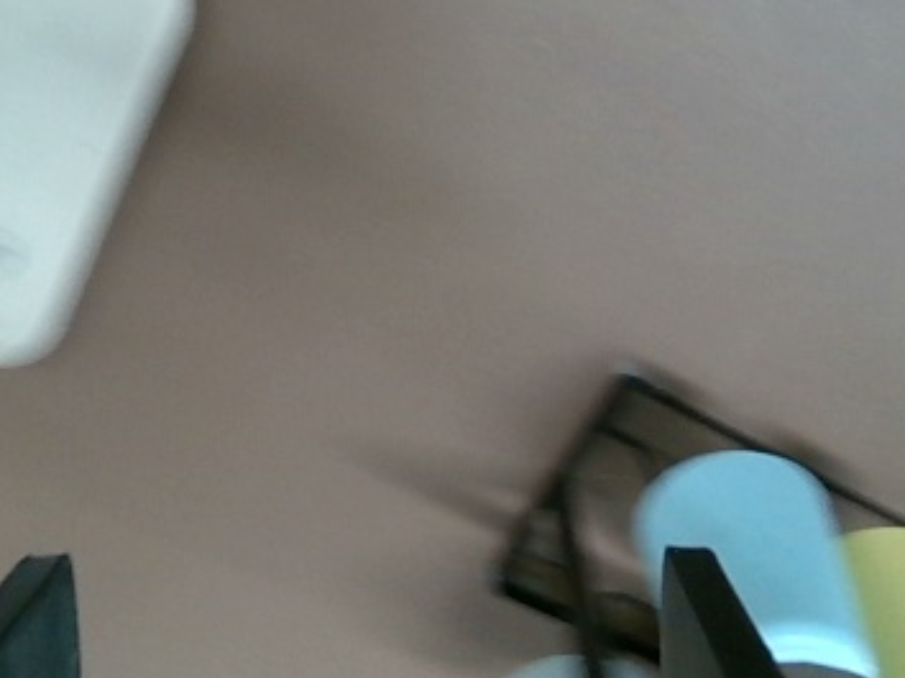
Straight-line range from the fingertips to the light blue cup located at (x=745, y=505): 268 millimetres.
